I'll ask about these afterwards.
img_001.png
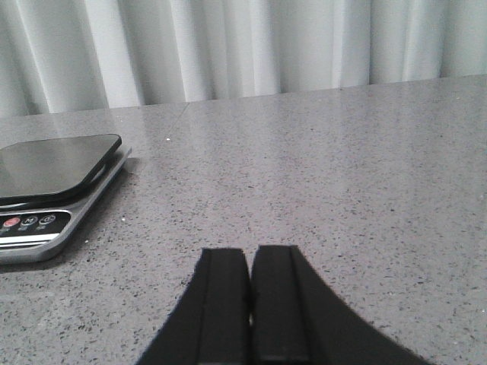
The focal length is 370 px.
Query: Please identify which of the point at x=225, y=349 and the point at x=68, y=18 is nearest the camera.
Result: The point at x=225, y=349.
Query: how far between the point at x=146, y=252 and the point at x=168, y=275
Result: 1.4 inches.
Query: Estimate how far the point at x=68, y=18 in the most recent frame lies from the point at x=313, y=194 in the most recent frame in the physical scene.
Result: 22.8 inches.
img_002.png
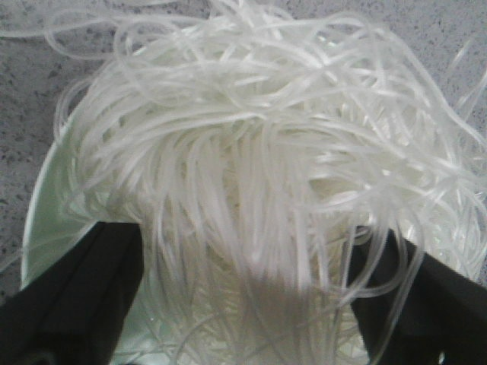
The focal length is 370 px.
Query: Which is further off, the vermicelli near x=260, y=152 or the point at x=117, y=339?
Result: The vermicelli near x=260, y=152.
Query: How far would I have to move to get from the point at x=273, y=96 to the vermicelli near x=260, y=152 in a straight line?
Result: 1.0 inches.
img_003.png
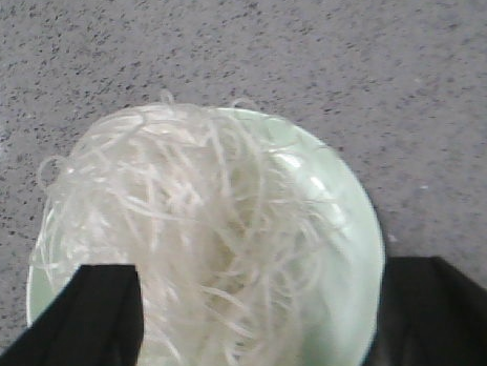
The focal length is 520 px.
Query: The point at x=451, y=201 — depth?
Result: 11.4 inches.
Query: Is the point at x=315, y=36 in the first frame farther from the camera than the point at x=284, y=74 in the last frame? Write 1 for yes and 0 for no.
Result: 1
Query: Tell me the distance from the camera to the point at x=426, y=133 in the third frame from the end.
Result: 17.3 inches.
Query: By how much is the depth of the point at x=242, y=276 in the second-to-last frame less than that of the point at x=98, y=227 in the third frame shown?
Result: 5.5 inches.
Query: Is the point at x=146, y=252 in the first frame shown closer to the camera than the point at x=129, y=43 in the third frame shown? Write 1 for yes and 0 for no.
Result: 1
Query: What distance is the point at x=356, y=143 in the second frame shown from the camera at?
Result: 5.1 inches.
